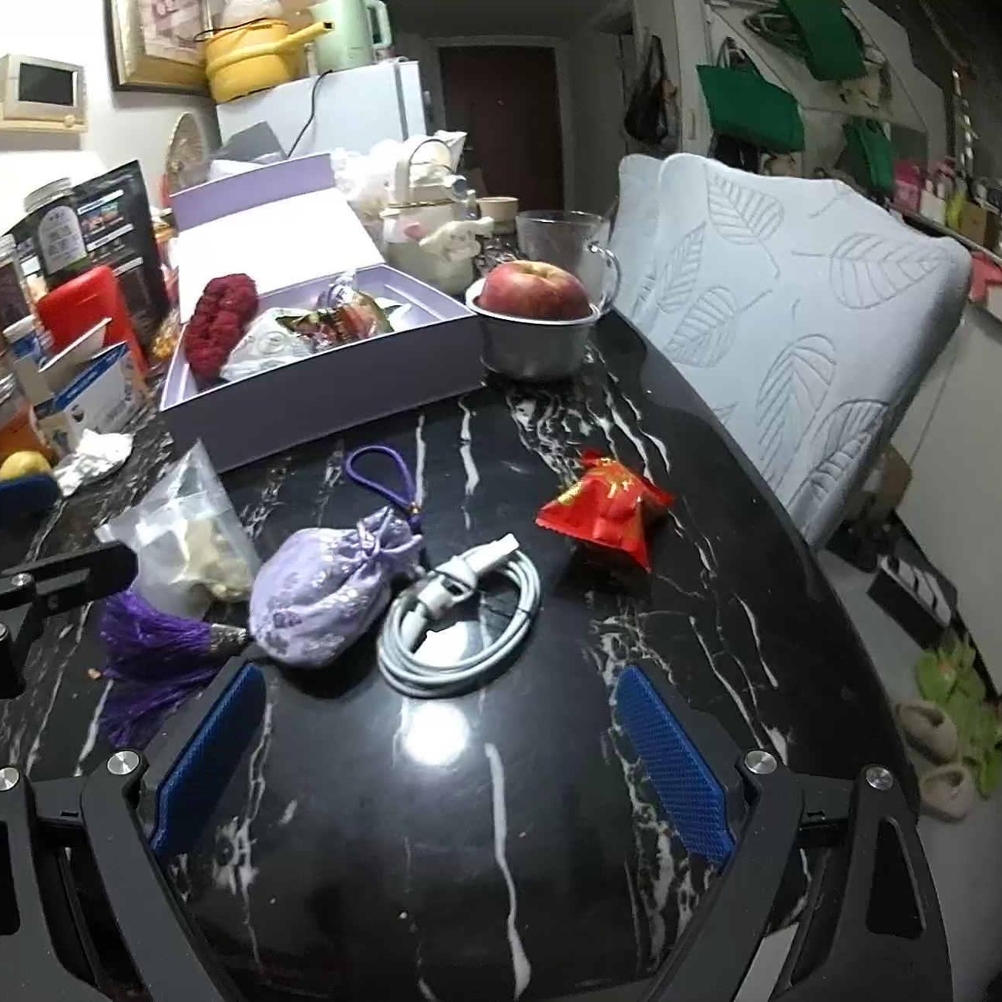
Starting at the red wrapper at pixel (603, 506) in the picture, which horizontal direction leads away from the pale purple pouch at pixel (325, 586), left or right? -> Right.
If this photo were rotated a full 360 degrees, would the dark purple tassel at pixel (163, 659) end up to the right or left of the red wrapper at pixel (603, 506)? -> Left.
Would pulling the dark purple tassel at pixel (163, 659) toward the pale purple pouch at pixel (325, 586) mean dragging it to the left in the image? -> No.
